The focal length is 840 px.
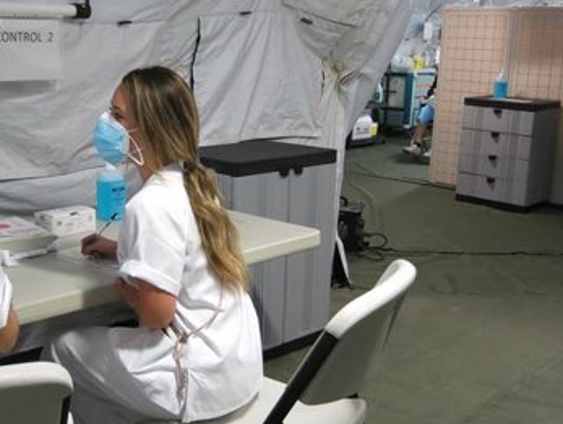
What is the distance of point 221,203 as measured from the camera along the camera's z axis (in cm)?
194

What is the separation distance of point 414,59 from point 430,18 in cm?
67

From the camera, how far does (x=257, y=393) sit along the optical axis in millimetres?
2005

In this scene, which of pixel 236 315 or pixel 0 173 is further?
pixel 0 173

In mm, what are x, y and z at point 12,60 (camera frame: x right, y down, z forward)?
(-863, -485, 2649)

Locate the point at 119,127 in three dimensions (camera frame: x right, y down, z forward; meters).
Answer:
(-0.40, -0.21, 2.07)

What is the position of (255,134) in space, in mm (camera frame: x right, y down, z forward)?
(-116, -340, 3710)

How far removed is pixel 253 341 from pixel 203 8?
1.81 m

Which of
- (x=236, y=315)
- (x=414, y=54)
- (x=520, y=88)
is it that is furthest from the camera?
(x=414, y=54)

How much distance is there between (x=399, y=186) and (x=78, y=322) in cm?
430

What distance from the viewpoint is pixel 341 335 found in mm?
1558

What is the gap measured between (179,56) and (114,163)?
1154mm

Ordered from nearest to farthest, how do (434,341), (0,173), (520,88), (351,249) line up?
(0,173) < (434,341) < (351,249) < (520,88)

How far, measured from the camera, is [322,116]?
4.03 meters

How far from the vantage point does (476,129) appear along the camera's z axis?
6.17m

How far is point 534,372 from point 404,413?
0.67 metres

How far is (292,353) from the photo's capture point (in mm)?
3440

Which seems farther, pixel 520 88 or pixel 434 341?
pixel 520 88

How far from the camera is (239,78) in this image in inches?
143

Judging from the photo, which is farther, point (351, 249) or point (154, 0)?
point (351, 249)

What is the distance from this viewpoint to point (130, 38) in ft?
10.1

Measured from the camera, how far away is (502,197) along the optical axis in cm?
609

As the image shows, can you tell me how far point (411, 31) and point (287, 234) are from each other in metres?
7.77
